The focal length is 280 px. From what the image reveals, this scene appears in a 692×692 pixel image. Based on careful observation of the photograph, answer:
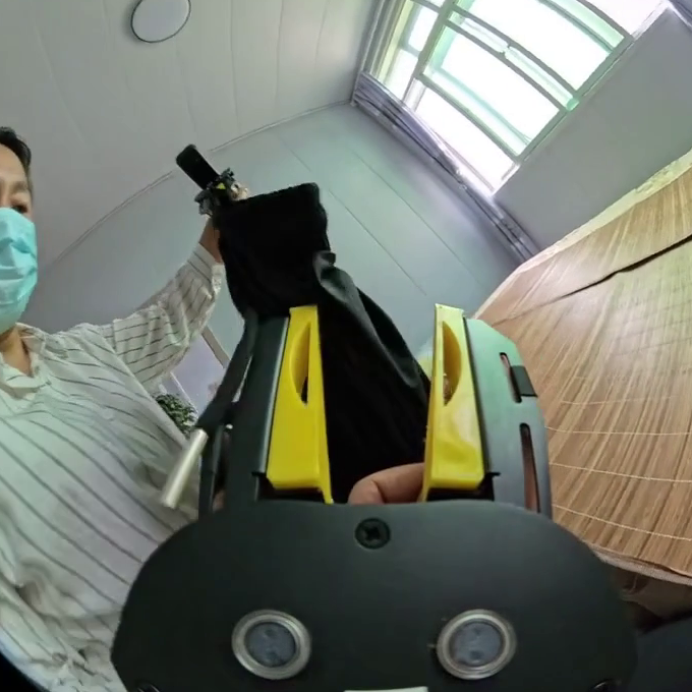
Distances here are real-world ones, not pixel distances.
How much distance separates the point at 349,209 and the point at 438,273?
1.020 metres

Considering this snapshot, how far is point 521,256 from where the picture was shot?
238.1cm

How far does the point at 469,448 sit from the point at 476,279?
9.197ft

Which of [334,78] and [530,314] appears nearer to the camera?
[530,314]

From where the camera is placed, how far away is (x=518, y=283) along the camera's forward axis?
143.5 centimetres

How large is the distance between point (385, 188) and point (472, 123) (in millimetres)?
1136

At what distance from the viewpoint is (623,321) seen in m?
0.417

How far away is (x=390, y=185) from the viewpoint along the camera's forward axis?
2.541 meters

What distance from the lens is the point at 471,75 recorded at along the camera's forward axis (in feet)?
5.574

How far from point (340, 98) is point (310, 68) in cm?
70.9

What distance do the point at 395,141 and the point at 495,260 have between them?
1.752 metres

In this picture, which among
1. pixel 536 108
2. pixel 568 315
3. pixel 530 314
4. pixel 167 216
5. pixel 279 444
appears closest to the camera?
pixel 279 444

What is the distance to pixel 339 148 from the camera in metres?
2.556

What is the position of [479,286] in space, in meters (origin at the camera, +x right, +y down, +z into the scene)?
(1.285, -0.565, 2.488)

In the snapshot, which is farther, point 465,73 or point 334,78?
point 334,78

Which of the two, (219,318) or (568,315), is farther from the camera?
(219,318)

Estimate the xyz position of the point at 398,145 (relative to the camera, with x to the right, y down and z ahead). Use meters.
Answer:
(0.541, -2.250, 2.651)

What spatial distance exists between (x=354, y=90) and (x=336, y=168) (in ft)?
4.359

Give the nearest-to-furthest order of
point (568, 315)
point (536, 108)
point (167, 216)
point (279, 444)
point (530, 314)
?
point (279, 444), point (568, 315), point (530, 314), point (536, 108), point (167, 216)

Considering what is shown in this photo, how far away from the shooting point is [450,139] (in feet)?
7.950

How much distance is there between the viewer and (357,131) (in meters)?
2.628

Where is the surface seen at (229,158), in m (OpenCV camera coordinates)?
(-1.248, -1.863, 2.390)

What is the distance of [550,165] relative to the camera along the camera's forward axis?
1.628m
